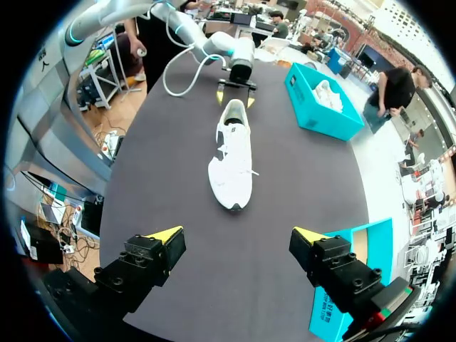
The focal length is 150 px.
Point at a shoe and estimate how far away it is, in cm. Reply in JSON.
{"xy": [230, 171], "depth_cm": 34.5}
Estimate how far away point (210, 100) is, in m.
0.52
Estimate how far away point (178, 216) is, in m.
0.34
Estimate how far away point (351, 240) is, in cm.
25.2
